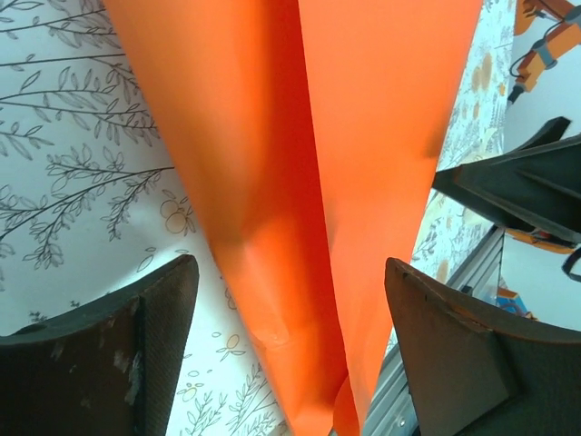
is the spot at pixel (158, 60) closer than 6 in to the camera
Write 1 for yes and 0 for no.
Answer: 1
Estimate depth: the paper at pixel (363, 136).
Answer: 7.5 in
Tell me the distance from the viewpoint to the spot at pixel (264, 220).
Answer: 6.2 in
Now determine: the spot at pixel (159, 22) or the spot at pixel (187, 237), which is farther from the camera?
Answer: the spot at pixel (187, 237)
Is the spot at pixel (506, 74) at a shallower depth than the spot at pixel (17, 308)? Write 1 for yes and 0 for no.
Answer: 0
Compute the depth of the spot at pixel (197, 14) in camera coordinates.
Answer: 4.5 in
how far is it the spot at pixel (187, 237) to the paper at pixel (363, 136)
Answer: 4.1 in
